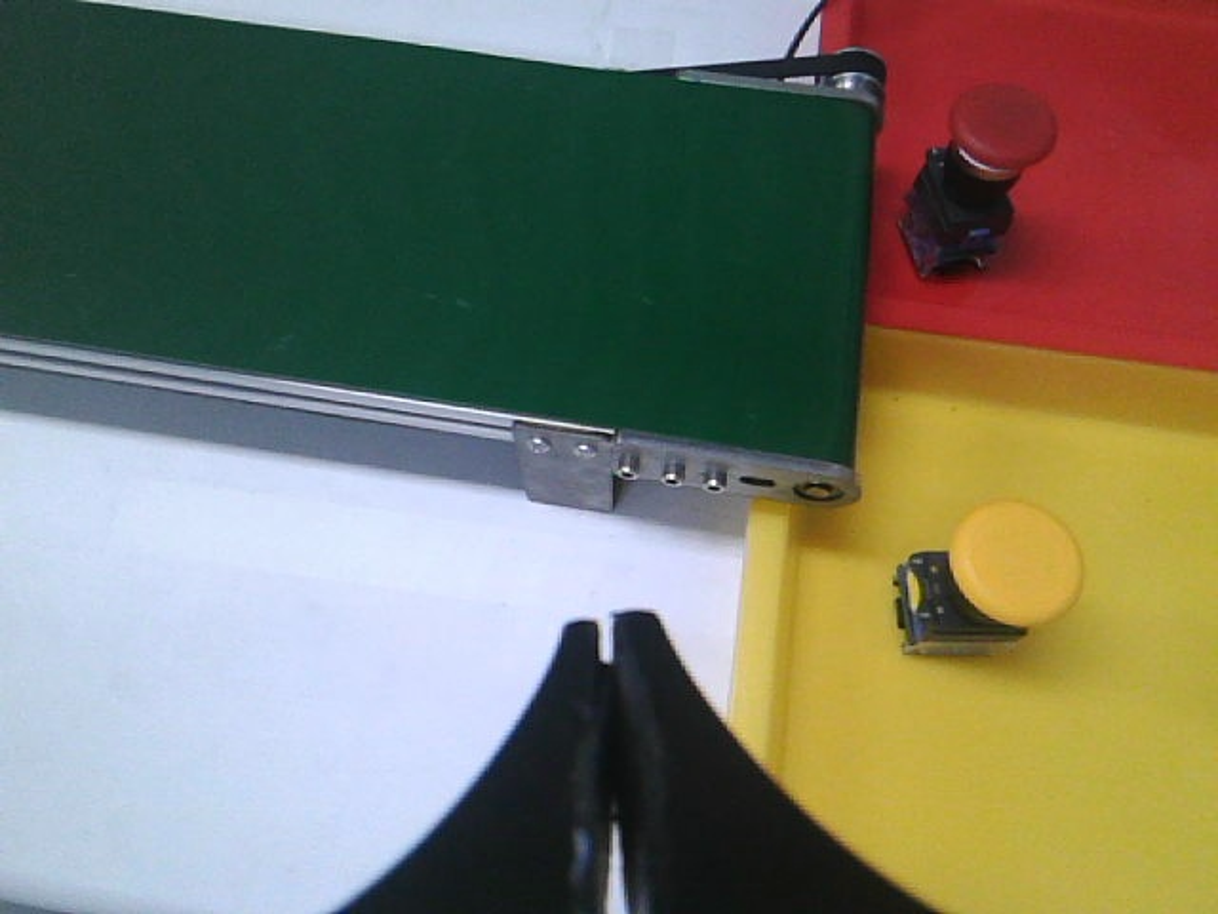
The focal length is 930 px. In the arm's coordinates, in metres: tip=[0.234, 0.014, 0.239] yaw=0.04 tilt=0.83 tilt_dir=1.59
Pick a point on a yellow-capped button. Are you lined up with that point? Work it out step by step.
Yellow-capped button: pixel (1017, 562)
Spot straight below the gripper: (619, 836)
Gap right in the picture ~ 0.118 m
Gap up in the picture ~ 0.065 m
Picture right, in the arm's axes = (cos(yaw), sin(yaw)) = (cos(0.04), sin(0.04)) = (0.999, 0.040)
Picture up, in the arm's axes = (-sin(yaw), cos(yaw)) = (-0.040, 0.999)
Move = gap right * picture right + gap up * picture up = 0.118 * (0.999, 0.040) + 0.065 * (-0.040, 0.999) = (0.115, 0.070) m
Goal = tip + move = (0.234, 0.014) + (0.115, 0.070) = (0.349, 0.084) m
Length of the move = sqrt(0.115**2 + 0.070**2) = 0.135 m
Lined up (within 0.02 m)? 0.135 >= 0.02, so no
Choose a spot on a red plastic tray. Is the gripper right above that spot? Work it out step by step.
Red plastic tray: pixel (1106, 267)
Spot straight below the gripper: (619, 836)
Gap right in the picture ~ 0.216 m
Gap up in the picture ~ 0.222 m
Picture right, in the arm's axes = (cos(yaw), sin(yaw)) = (cos(0.04), sin(0.04)) = (0.999, 0.040)
Picture up, in the arm's axes = (-sin(yaw), cos(yaw)) = (-0.040, 0.999)
Move = gap right * picture right + gap up * picture up = 0.216 * (0.999, 0.040) + 0.222 * (-0.040, 0.999) = (0.207, 0.230) m
Goal = tip + move = (0.234, 0.014) + (0.207, 0.230) = (0.441, 0.244) m
Length of the move = sqrt(0.207**2 + 0.230**2) = 0.309 m
Lined up (within 0.02 m)? 0.309 >= 0.02, so no
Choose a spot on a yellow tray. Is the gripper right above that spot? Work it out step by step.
Yellow tray: pixel (1041, 775)
Spot straight below the gripper: (619, 836)
Gap right in the picture ~ 0.146 m
Gap up in the picture ~ 0.016 m
Picture right, in the arm's axes = (cos(yaw), sin(yaw)) = (cos(0.04), sin(0.04)) = (0.999, 0.040)
Picture up, in the arm's axes = (-sin(yaw), cos(yaw)) = (-0.040, 0.999)
Move = gap right * picture right + gap up * picture up = 0.146 * (0.999, 0.040) + 0.016 * (-0.040, 0.999) = (0.145, 0.022) m
Goal = tip + move = (0.234, 0.014) + (0.145, 0.022) = (0.379, 0.036) m
Length of the move = sqrt(0.145**2 + 0.022**2) = 0.147 m
Lined up (within 0.02 m)? 0.147 >= 0.02, so no
